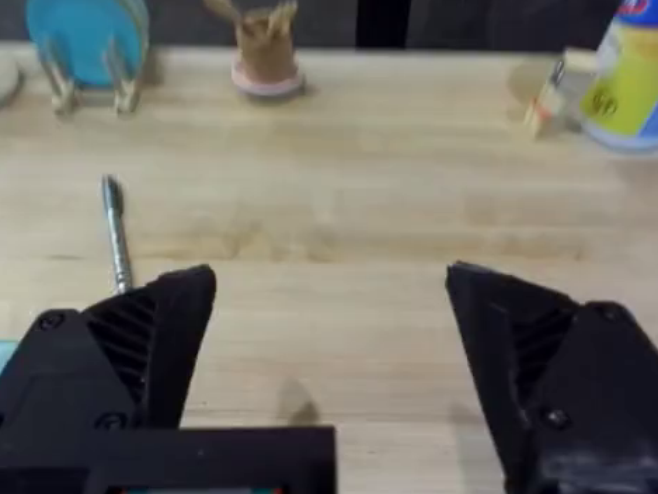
| the silver pen at pixel x=119, y=235 camera depth | 0.462 m |
| distance from camera to the spot at x=410, y=333 | 0.420 m |
| measured distance the silver pen at pixel x=119, y=235 to the spot at x=410, y=333 | 0.271 m |
| the spot at x=69, y=306 z-depth | 0.428 m |
| the spot at x=191, y=139 depth value | 0.542 m |
| straight-line distance the spot at x=191, y=139 to the spot at x=131, y=279 | 0.175 m |
| depth to the spot at x=160, y=23 | 2.180 m |
